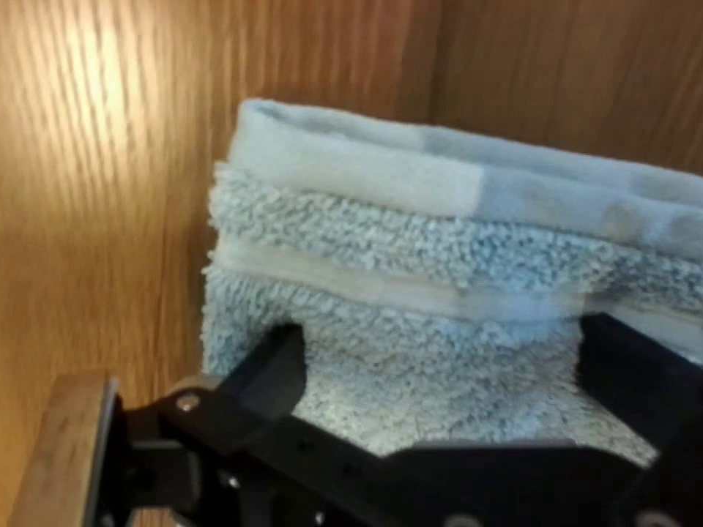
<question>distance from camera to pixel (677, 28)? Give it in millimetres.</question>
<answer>It's about 117 mm away.</answer>
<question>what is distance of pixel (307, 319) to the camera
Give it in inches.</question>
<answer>Close to 5.4 in.</answer>
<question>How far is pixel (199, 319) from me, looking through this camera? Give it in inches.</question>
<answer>About 5.9 in from the camera.</answer>
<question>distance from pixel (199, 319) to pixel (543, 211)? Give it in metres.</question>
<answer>Looks like 0.094 m.</answer>
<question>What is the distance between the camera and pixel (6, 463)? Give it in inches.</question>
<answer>It's about 6.9 in away.</answer>
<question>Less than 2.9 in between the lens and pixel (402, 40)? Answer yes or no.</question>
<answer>No.</answer>
